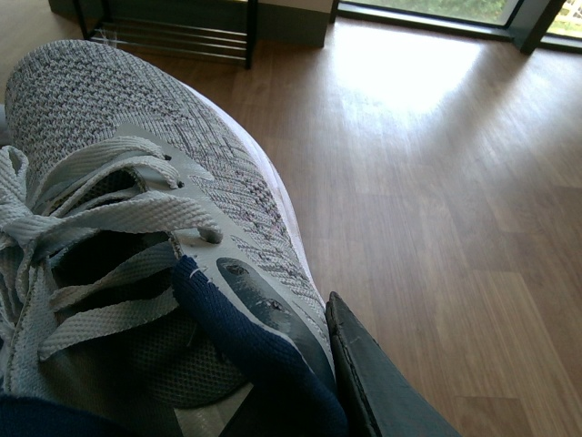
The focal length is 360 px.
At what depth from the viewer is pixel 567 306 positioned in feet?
2.314

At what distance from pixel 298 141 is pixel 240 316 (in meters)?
0.878

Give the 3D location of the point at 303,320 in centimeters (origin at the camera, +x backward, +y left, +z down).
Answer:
(-7.8, -0.3, 2.1)

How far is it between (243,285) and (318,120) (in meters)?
0.964

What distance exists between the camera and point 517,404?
557 millimetres

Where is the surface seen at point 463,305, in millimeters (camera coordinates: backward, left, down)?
(-666, -318, 153)

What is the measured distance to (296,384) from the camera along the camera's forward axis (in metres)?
0.063

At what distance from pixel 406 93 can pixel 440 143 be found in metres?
0.246

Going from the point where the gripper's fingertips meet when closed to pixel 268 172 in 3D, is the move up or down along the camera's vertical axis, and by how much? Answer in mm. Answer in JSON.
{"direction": "up", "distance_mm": 44}

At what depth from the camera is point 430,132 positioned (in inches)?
40.68

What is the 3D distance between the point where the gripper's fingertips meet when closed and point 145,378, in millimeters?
54

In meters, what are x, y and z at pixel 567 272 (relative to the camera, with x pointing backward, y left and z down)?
(-0.763, -0.589, 0.106)

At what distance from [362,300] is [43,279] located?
590mm

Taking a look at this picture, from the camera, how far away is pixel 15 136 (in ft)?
0.460

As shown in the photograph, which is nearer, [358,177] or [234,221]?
[234,221]

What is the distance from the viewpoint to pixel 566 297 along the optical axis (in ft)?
2.362

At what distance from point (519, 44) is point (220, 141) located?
1768 mm

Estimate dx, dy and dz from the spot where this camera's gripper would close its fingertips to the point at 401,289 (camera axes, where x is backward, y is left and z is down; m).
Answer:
(-0.568, -0.196, 0.100)

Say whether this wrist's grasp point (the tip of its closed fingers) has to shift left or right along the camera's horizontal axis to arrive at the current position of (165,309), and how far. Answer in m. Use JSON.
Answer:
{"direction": "left", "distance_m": 0.043}

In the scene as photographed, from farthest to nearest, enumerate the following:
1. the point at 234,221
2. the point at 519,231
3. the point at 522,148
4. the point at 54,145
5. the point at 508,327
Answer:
the point at 522,148 → the point at 519,231 → the point at 508,327 → the point at 54,145 → the point at 234,221

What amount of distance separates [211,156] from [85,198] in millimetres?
46

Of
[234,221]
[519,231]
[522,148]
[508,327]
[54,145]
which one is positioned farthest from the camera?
[522,148]

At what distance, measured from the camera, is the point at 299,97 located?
104.7cm

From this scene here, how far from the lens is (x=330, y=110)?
102.9 cm

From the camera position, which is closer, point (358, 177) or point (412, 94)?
point (358, 177)

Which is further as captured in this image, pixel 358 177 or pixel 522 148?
pixel 522 148

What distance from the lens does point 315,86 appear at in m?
1.101
